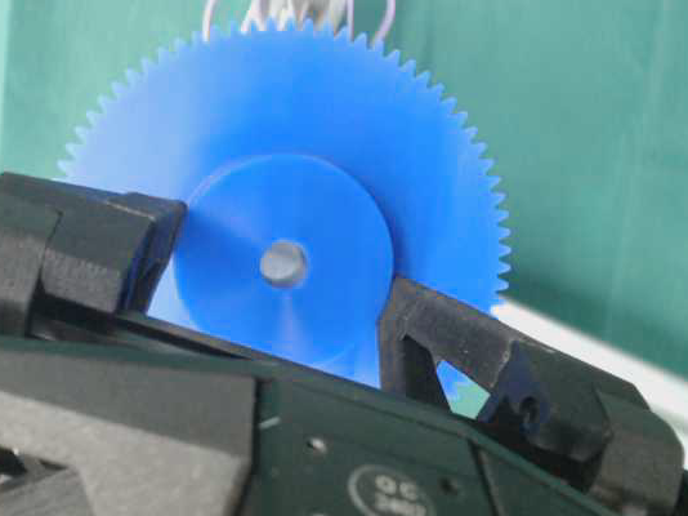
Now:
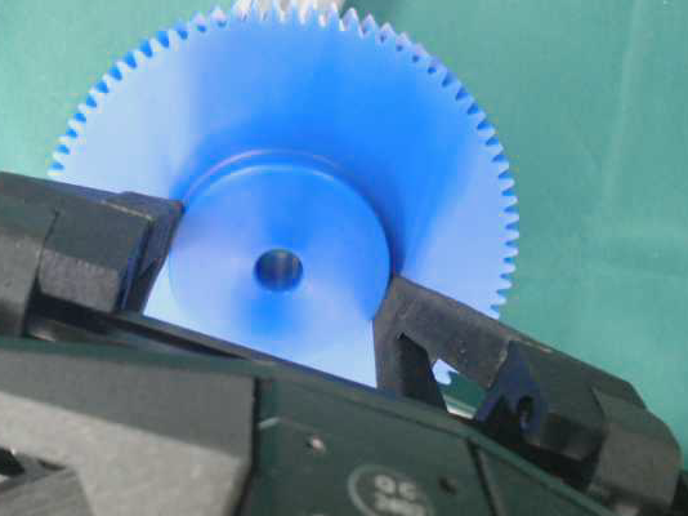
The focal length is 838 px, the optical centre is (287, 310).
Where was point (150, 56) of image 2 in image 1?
moved
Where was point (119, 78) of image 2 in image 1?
moved
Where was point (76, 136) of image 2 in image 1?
moved
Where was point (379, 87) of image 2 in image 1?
out of view
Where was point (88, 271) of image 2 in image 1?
moved
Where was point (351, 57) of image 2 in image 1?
out of view
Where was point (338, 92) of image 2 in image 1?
out of view
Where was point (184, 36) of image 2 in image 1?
moved
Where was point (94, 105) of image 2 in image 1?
moved
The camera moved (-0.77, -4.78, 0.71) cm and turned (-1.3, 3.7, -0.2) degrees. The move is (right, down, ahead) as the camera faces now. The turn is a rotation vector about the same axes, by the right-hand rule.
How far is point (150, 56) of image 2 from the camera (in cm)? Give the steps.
Match in image 1: it moved, so can't triangulate
Estimated depth ≈ 17.1 cm
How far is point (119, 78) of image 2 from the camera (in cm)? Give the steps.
Match in image 1: it moved, so can't triangulate
Estimated depth ≈ 17.2 cm
